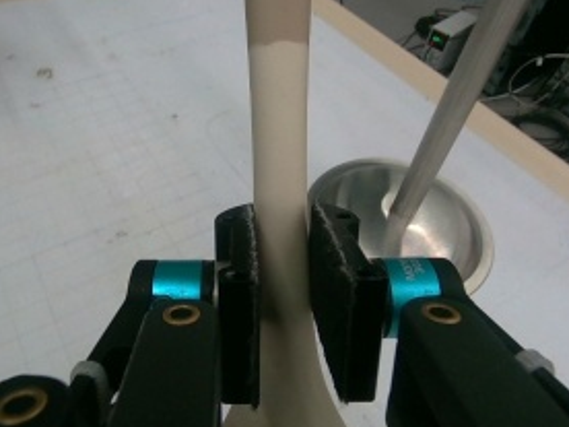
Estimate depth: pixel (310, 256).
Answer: 11.1 centimeters.
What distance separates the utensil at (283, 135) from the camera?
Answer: 10.0 centimeters.
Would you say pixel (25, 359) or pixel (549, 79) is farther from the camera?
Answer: Pixel (549, 79).
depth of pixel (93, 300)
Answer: 29.0 centimeters.
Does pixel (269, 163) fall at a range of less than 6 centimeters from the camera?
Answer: No.
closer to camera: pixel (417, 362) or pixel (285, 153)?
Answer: Pixel (417, 362).
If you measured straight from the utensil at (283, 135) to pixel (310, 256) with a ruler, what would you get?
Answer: 3.1 centimeters.
